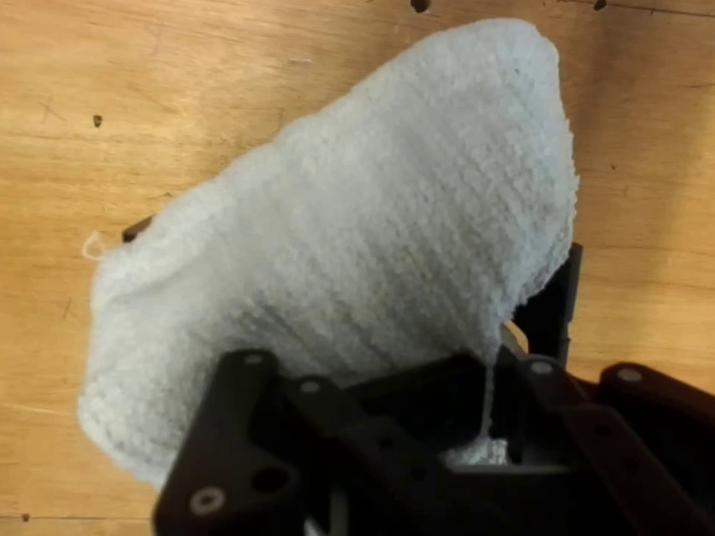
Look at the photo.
- The spot at pixel (658, 91) or the spot at pixel (390, 393), which one's closer? Tell me briefly.
- the spot at pixel (390, 393)
- Which is closer: the spot at pixel (124, 514), the towel at (371, 208)? Tell me briefly.
- The towel at (371, 208).
- How far is it from the towel at (371, 208) over to the spot at pixel (658, 91)? Tell me briefly.
- Straight line: 8.9 in.
- For my depth test, please say which of the spot at pixel (394, 310) and the spot at pixel (99, 482) is the farther object. Tell me briefly.
- The spot at pixel (99, 482) is further away.
